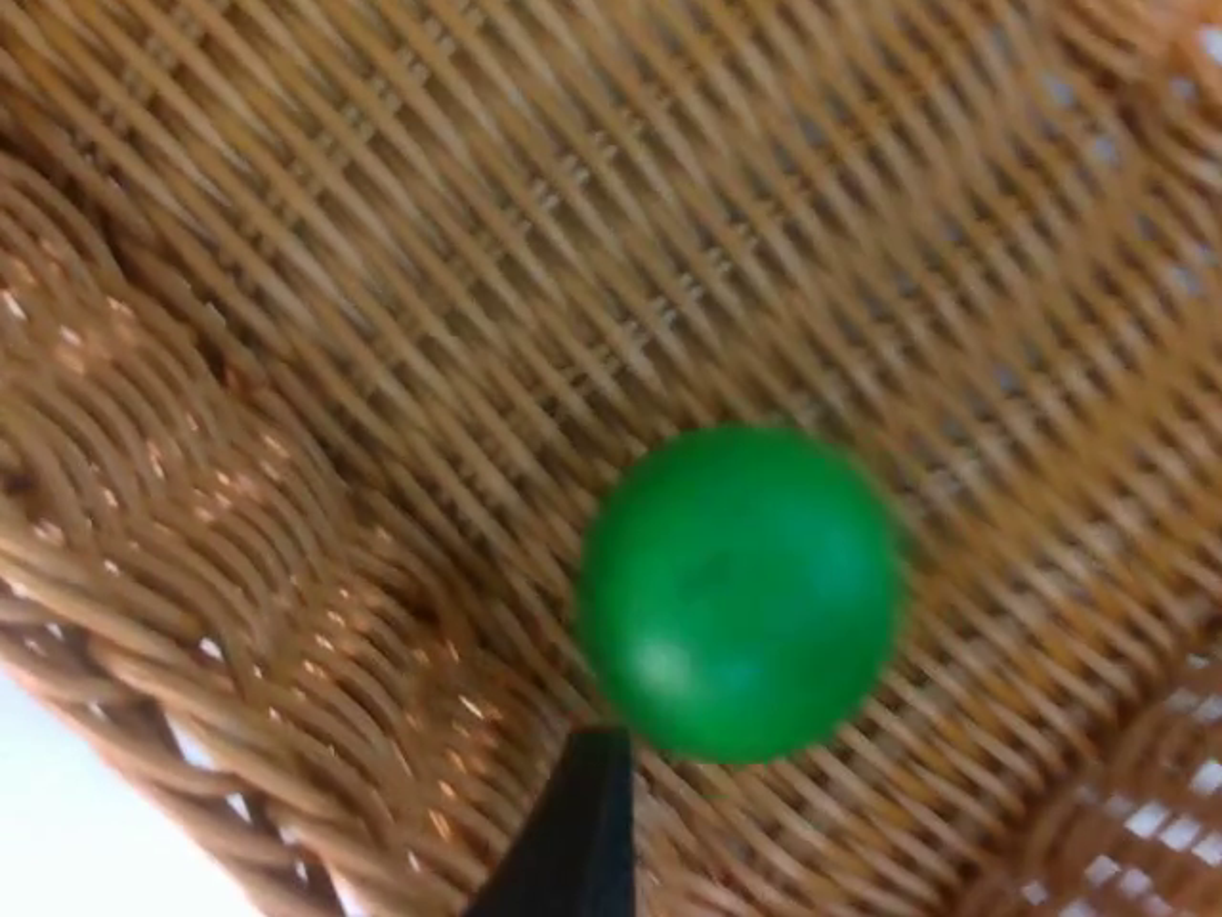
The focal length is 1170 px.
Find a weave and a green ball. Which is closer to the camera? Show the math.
Weave: pixel (382, 287), depth ≈ 17.0 cm
Green ball: pixel (739, 589), depth ≈ 14.9 cm
Comparison: 14.9 < 17.0
Closer to the camera: green ball
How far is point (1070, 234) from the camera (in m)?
0.180
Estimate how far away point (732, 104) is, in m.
0.171
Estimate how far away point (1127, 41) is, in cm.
17.5
